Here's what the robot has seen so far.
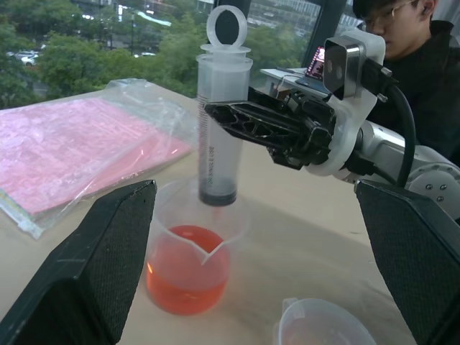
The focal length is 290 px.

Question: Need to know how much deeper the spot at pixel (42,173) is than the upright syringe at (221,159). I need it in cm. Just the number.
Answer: 11.5

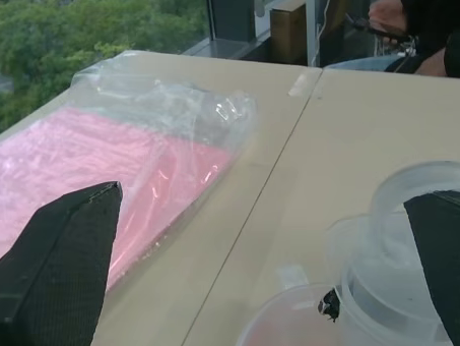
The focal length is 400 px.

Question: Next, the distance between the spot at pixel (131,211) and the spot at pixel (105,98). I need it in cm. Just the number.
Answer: 20.4

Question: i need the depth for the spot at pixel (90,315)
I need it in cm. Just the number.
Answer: 7.6

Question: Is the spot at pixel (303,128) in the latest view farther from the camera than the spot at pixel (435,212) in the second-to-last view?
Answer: Yes.

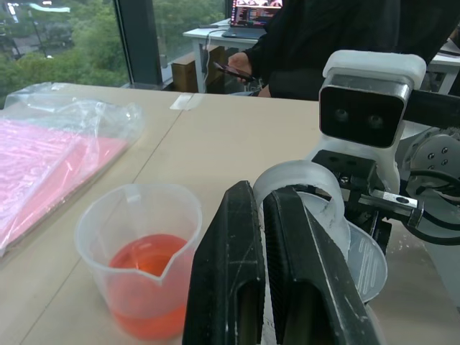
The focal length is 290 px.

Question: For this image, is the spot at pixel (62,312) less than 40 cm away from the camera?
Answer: Yes.

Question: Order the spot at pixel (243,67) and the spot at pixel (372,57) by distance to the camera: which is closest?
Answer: spot at pixel (372,57)

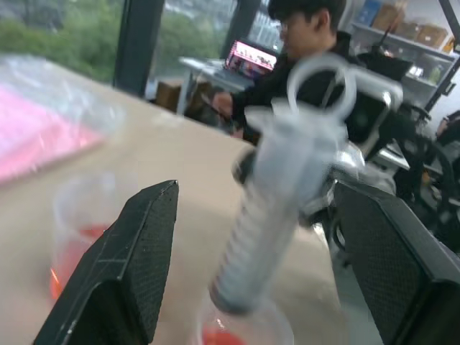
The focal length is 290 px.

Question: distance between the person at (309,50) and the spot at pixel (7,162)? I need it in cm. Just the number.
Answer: 87.3

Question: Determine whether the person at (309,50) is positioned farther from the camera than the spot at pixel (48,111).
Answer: Yes.

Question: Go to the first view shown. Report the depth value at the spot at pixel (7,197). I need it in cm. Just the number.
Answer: 32.2

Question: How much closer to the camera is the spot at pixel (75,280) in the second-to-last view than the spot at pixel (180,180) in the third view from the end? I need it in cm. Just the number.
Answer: 11.9

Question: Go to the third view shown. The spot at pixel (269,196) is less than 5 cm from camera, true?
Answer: No.

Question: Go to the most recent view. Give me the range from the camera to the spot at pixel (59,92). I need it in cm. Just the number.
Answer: 49.1

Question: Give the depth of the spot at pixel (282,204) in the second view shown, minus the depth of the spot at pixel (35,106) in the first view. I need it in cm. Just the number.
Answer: -12.1

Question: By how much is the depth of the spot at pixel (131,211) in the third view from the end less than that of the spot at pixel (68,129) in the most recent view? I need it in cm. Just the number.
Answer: 8.3

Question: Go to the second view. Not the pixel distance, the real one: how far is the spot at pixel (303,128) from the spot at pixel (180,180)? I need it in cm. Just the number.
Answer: 16.9

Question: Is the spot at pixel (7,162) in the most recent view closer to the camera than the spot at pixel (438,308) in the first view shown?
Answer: No.

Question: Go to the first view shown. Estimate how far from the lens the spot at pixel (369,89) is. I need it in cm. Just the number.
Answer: 20.9

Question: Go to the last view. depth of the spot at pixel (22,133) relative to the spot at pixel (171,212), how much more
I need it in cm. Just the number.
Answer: 29.9

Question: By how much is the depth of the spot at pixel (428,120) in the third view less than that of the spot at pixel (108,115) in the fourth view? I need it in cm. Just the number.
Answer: 35.2

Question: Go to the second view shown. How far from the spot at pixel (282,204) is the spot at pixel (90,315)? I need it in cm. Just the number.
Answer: 31.0

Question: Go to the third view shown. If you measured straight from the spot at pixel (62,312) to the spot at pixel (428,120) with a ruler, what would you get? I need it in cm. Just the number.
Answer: 30.9

